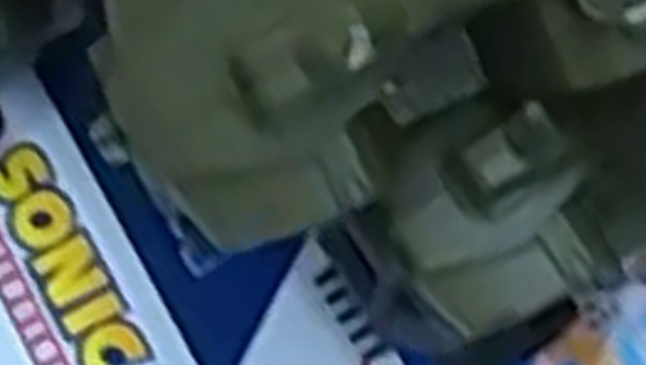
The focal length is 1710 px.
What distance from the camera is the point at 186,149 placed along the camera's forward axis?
1.370 ft

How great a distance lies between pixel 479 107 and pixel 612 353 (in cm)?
9.8

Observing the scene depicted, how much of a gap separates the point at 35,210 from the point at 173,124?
0.453ft

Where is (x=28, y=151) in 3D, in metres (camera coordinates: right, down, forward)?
(-0.092, -0.010, 0.545)

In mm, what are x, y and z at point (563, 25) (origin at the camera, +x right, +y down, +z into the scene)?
(62, -40, 438)

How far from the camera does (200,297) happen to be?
1.735 ft

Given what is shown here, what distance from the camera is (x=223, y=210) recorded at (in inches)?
16.61

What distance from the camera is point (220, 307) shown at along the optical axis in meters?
0.527

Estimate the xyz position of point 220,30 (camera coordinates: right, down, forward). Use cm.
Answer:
(-2.5, -3.7, 41.5)

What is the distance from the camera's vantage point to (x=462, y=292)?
46.5 cm

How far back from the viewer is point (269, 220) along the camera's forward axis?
42.4cm

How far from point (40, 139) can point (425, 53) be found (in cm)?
14.7

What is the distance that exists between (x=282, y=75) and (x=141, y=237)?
14.3 cm

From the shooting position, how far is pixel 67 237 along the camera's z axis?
1.768 feet

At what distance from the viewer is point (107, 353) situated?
527mm

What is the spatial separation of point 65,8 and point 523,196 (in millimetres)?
175

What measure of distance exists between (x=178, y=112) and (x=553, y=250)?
11.4cm

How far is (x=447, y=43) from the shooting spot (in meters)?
0.462
